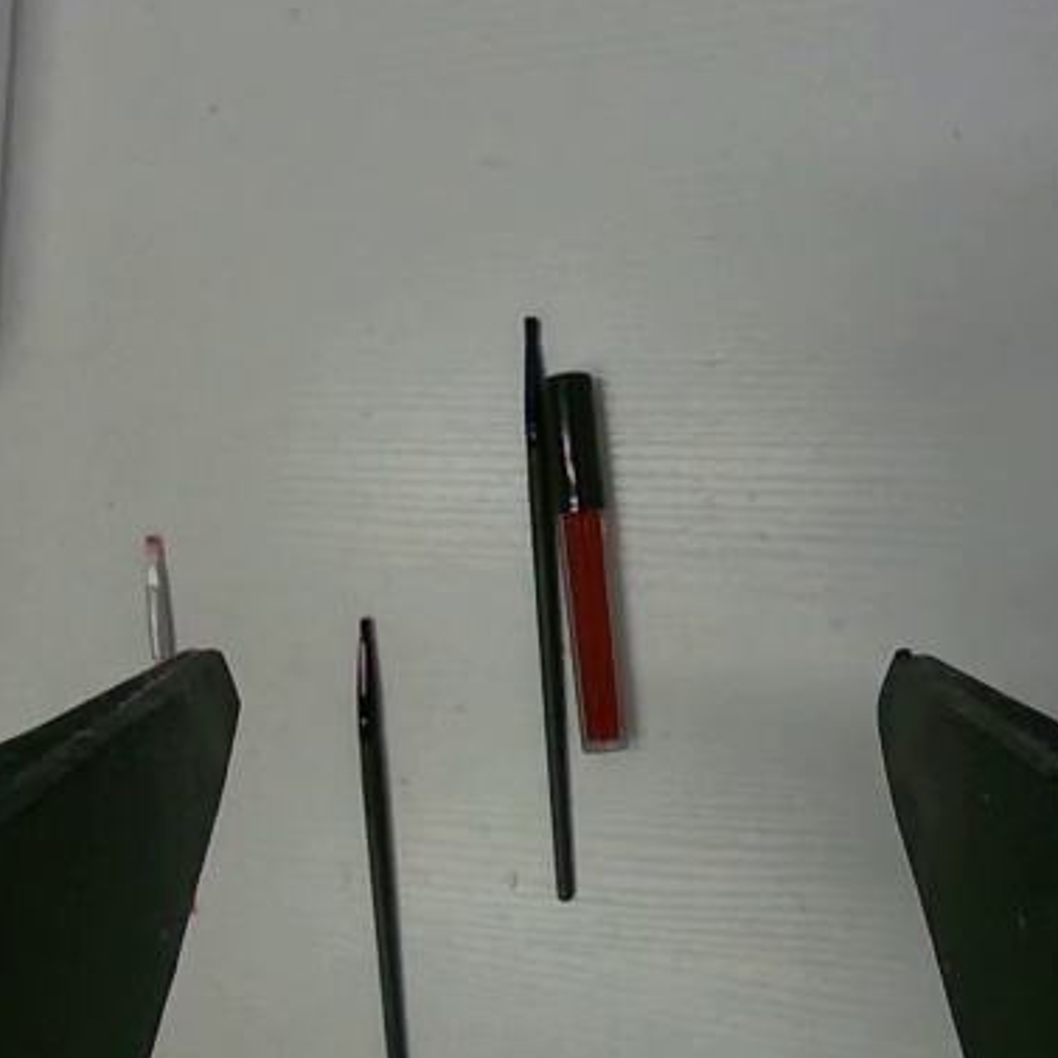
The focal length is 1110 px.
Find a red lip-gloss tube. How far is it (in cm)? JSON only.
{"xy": [579, 489], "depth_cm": 29.7}
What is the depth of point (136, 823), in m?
0.115
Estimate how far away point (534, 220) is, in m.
0.314
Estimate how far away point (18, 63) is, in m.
0.368
